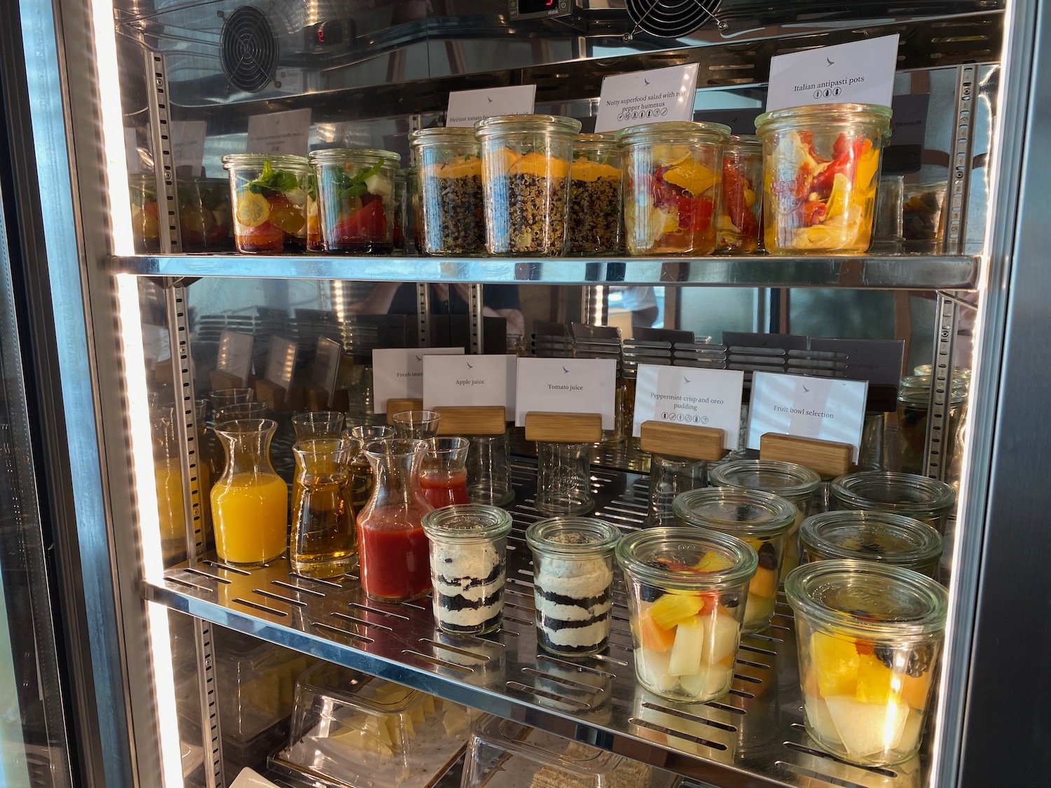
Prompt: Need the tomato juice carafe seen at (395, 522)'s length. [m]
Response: approx. 0.136 m

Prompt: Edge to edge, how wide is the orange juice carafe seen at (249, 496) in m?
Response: approx. 0.068 m

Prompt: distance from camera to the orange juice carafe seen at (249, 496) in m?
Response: approx. 1.013 m

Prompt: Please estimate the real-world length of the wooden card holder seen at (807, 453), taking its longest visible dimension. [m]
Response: approx. 0.079 m

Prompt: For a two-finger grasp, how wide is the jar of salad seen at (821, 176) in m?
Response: approx. 0.101 m

